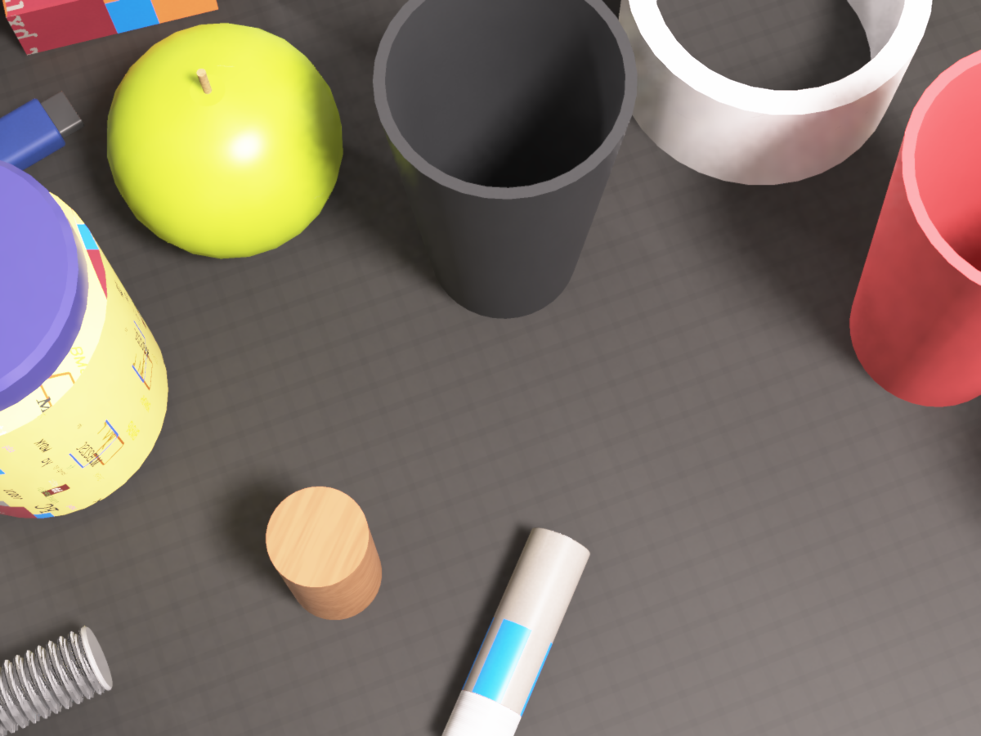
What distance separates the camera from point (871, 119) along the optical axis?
49.7 centimetres

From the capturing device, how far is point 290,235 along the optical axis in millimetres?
480

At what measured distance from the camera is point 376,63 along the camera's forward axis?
0.403 metres

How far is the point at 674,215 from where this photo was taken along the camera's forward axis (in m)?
0.510

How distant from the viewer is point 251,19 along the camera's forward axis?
53.3 centimetres

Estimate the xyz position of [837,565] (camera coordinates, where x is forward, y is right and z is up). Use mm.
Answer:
(475, 102, -58)

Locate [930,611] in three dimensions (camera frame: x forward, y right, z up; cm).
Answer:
(47.0, 12.8, -7.1)

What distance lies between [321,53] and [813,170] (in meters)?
0.163

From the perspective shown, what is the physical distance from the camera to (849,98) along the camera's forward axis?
1.540ft

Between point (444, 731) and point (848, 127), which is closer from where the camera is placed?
point (444, 731)

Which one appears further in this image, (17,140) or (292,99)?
(17,140)

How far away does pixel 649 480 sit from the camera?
483mm

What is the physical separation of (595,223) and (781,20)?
0.096 meters

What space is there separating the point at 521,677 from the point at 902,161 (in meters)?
0.173

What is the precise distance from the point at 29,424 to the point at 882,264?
225 mm

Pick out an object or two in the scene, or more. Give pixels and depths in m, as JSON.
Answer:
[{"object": "cylinder", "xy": [324, 552], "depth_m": 0.425}]

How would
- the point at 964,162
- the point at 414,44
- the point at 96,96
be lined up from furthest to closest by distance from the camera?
the point at 96,96
the point at 964,162
the point at 414,44

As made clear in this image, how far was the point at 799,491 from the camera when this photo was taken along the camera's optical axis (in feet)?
1.580
